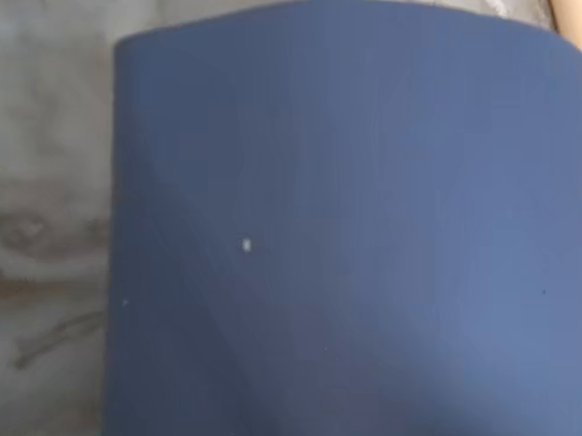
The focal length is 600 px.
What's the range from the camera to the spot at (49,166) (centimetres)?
15.8 cm
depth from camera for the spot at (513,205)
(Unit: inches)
3.6 in
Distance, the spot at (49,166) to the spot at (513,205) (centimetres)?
11.1 cm
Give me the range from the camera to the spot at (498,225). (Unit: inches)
3.5 in
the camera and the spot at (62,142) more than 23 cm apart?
no
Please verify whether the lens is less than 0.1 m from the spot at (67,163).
no
